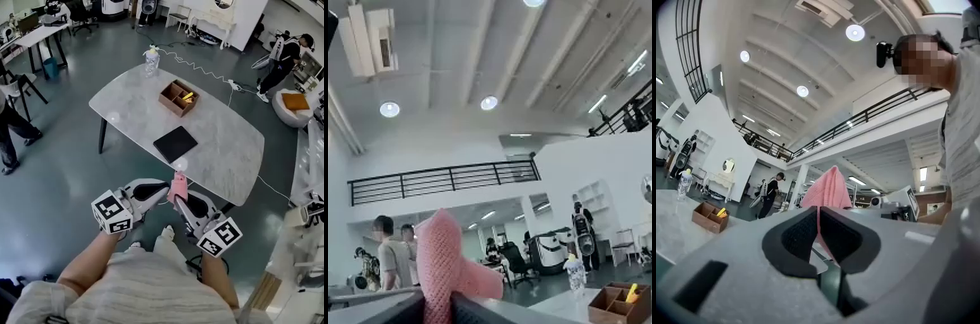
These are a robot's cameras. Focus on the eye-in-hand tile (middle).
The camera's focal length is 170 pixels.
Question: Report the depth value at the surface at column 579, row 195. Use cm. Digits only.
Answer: 443.1

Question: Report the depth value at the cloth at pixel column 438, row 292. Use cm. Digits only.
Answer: 7.7

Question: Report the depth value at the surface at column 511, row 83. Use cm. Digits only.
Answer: 593.5

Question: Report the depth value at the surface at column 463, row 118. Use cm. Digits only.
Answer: 587.8

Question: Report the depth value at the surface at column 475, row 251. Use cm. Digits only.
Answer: 495.8

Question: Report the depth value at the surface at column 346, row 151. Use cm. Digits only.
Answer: 374.3

